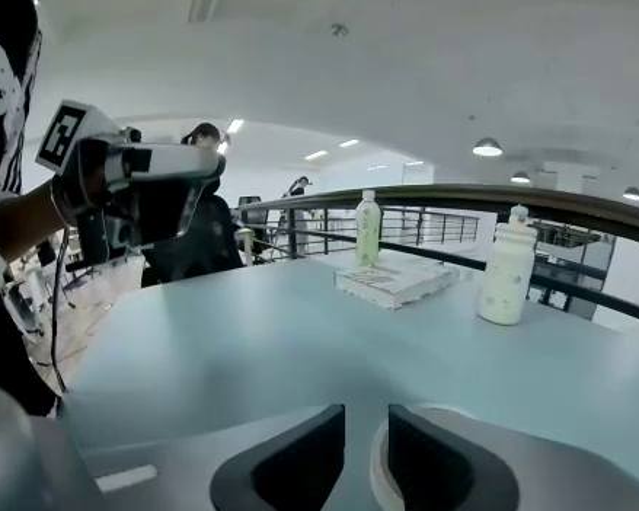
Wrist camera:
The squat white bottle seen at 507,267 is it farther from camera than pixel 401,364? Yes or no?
yes

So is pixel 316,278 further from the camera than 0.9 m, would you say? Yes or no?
no

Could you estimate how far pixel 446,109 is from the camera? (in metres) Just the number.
3.65

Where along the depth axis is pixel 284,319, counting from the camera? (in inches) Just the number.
15

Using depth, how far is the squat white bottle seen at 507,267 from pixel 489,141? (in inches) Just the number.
162

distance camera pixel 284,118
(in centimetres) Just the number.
318

